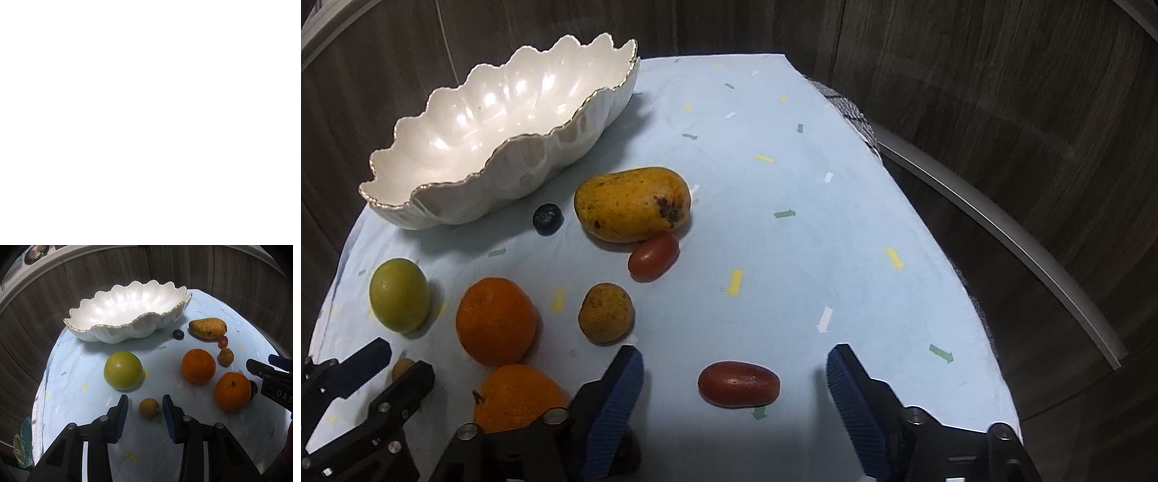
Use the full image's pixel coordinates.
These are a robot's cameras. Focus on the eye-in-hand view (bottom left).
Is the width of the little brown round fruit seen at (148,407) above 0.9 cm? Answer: yes
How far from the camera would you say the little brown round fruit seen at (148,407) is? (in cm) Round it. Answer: 11 cm
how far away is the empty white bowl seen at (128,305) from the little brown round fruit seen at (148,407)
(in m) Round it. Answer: 0.30 m
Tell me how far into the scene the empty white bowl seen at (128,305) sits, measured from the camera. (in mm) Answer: 294 mm
